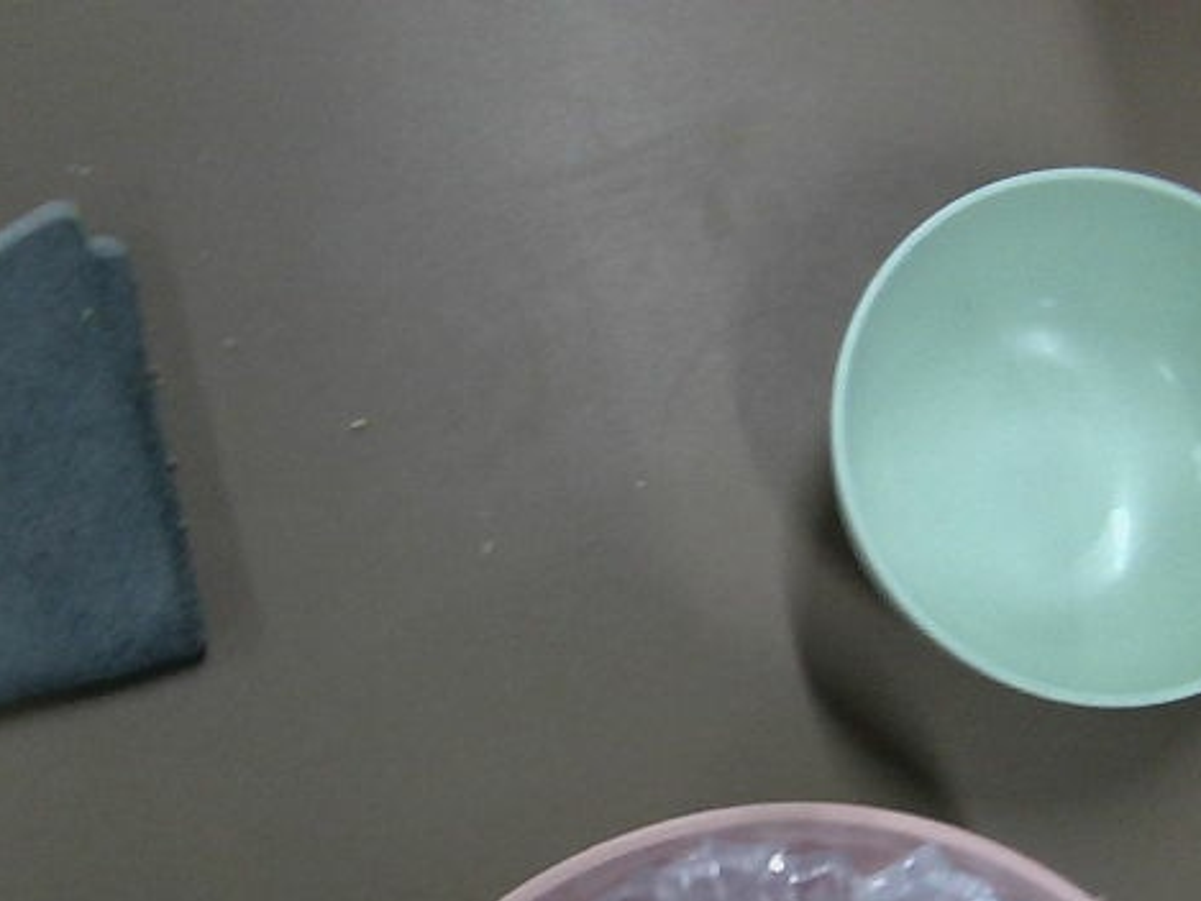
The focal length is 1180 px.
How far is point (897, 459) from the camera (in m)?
0.337
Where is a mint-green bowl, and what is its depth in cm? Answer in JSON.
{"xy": [1102, 436], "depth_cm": 34.5}
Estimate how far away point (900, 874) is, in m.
0.248
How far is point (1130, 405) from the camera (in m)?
0.343
